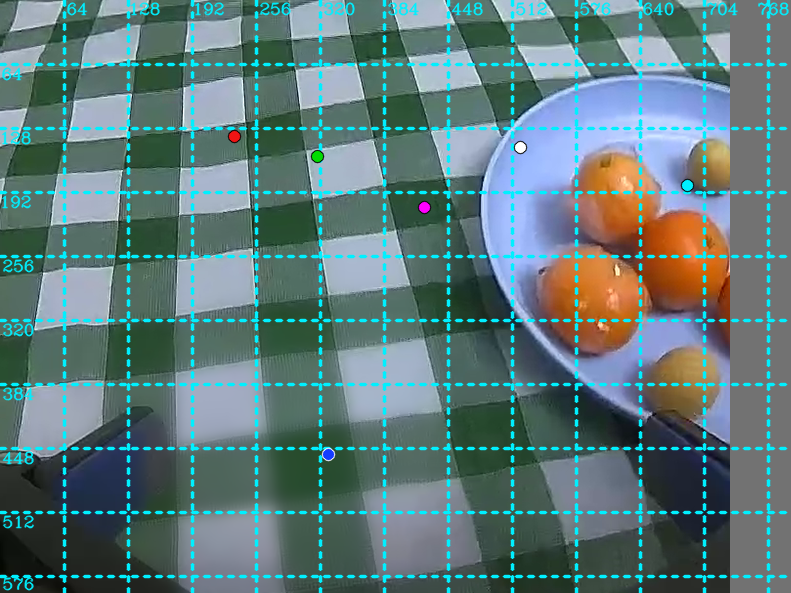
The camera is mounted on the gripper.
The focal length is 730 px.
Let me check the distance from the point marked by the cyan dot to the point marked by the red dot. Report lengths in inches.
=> About 8.7 inches.
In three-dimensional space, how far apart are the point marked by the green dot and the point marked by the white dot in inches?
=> About 3.8 inches.
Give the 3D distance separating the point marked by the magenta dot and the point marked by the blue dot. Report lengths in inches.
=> About 4.8 inches.
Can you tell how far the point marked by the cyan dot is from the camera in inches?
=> About 12.3 inches.
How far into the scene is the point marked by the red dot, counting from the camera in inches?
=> About 13.8 inches.
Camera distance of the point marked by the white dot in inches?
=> About 12.1 inches.
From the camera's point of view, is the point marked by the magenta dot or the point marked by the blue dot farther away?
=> The point marked by the magenta dot.
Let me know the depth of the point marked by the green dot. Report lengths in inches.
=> About 13.3 inches.
